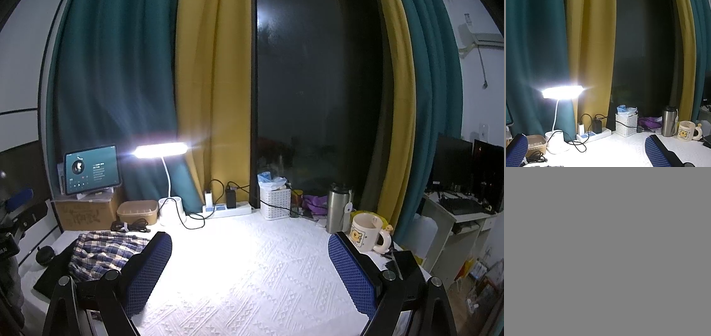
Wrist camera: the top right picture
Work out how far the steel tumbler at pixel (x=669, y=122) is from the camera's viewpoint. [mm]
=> 673 millimetres
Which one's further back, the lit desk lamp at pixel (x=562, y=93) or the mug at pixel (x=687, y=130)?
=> the mug
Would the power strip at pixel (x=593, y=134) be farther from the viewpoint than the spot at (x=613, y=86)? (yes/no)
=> no
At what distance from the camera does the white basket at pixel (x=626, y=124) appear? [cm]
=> 70.7 centimetres
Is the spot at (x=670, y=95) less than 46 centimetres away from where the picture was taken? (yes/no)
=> no
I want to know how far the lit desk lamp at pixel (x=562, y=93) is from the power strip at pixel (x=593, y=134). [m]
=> 0.332 metres
